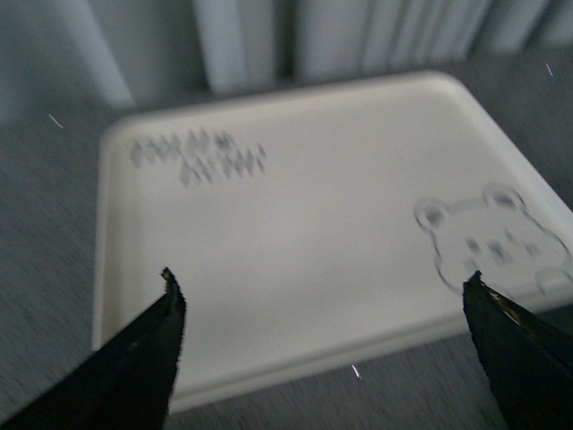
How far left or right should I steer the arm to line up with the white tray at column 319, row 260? From here, 1.8 centimeters to the right.
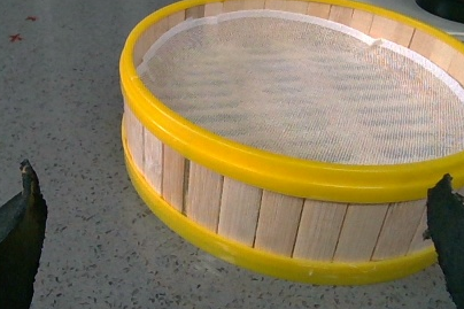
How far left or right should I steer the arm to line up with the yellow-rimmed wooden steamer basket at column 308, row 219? From here, 4.0 centimeters to the right.
